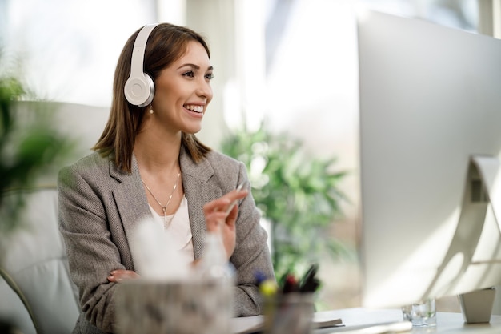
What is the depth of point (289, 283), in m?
2.167
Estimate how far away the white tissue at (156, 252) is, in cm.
203.8
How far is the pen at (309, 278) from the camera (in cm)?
217.7
